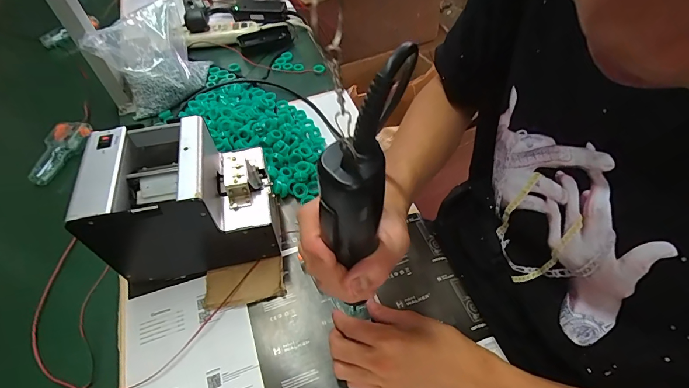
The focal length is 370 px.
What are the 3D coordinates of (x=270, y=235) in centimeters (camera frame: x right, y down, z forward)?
(-8.6, 4.8, 42.9)

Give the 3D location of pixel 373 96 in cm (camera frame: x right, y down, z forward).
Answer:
(1.4, -4.7, 17.7)

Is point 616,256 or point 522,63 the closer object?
point 616,256

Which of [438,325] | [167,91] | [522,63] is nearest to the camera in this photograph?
[522,63]

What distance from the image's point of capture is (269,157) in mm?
558

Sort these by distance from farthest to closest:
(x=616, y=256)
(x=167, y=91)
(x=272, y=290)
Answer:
(x=167, y=91)
(x=272, y=290)
(x=616, y=256)

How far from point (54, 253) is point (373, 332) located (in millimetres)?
893

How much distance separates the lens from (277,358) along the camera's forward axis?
402 mm

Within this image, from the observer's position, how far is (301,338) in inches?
16.36

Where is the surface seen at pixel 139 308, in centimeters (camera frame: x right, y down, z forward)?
(-24.3, 13.6, 43.6)

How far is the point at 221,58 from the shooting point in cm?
76.4

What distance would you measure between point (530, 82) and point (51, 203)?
103.1 cm

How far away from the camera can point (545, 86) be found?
1.018 ft

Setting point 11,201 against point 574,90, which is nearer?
point 574,90

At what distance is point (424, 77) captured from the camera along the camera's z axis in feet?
2.903

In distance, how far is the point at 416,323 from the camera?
1.229 ft

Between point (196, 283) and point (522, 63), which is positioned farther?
point (196, 283)

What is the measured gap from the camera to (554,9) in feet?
0.940

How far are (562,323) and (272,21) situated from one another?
0.779 metres

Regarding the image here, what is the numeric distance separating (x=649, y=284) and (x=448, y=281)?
0.696 ft

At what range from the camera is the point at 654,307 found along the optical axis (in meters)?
0.268

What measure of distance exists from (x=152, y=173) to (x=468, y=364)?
37.3 centimetres

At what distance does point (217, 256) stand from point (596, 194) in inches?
15.32
